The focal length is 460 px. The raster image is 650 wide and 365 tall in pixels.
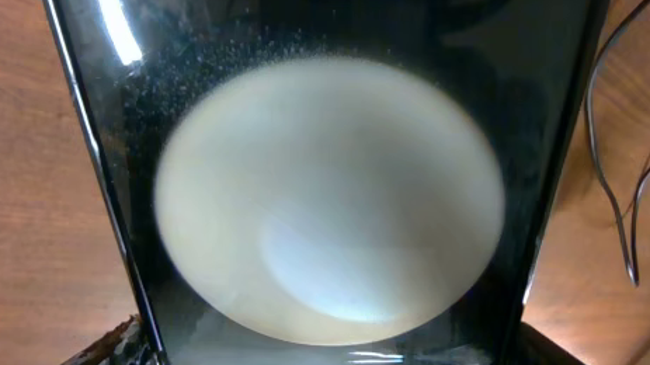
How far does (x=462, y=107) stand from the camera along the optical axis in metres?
0.069

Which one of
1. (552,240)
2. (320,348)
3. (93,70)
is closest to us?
(93,70)

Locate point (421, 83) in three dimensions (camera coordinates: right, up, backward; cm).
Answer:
(1.5, 1.5, -6.8)

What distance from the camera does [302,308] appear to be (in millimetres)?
85

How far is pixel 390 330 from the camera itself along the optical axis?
87 mm

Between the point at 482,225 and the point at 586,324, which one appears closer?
the point at 482,225

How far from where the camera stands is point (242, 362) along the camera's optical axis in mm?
90

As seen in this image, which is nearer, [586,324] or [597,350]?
[586,324]

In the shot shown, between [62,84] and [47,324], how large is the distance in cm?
14.6

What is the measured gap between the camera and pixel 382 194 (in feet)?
0.248

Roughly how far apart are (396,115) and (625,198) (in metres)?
0.490

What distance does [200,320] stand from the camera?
0.086 m

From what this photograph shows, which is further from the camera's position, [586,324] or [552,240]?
[586,324]

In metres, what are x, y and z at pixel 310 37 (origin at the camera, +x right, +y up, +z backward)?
(-0.002, 0.021, -0.066)

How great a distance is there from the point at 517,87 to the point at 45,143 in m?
0.212

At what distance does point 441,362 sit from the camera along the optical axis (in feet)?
0.300

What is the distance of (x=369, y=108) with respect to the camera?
0.070 m

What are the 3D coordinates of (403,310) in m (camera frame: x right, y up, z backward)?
(0.015, -0.024, -0.085)

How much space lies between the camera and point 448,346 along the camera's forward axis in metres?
0.090

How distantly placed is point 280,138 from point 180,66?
0.70 inches

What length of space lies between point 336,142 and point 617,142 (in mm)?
415

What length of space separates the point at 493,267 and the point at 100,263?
0.235 metres

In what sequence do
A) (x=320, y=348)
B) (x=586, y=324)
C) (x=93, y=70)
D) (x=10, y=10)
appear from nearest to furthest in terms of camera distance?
(x=93, y=70)
(x=320, y=348)
(x=10, y=10)
(x=586, y=324)
